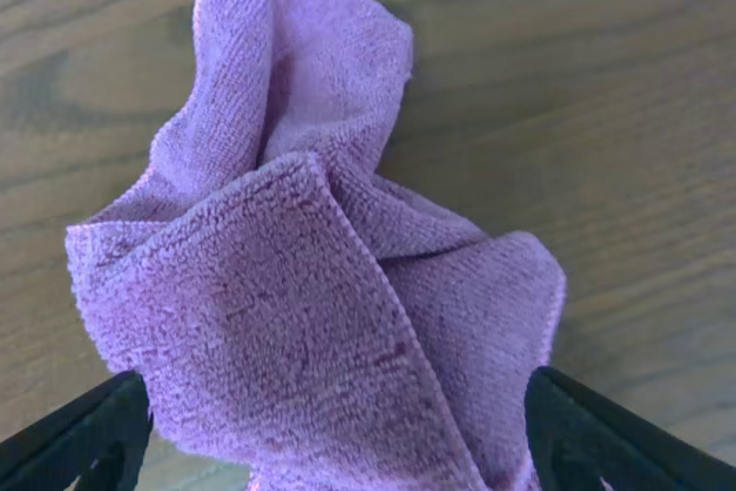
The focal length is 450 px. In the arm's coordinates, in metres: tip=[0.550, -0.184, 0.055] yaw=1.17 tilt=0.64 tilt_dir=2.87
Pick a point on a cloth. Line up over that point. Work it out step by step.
Cloth: at (328, 323)
Going straight down, the gripper lands at: (345, 379)
Gap right in the picture ≈ -0.001 m
Gap up in the picture ≈ 0.017 m
Picture right, in the arm's axes = (cos(yaw), sin(yaw)) = (cos(1.17), sin(1.17)) = (0.390, 0.921)
Picture up, in the arm's axes = (-sin(yaw), cos(yaw)) = (-0.921, 0.390)
Move = gap right * picture right + gap up * picture up = -0.001 * (0.390, 0.921) + 0.017 * (-0.921, 0.390) = (-0.016, 0.006) m
New position = tip + move = (0.550, -0.184) + (-0.016, 0.006) = (0.534, -0.178) m
Length of the move = sqrt((-0.016)^2 + 0.006^2) = 0.017 m
Already lined up (within 0.02 m)? 0.017 < 0.02, so yes
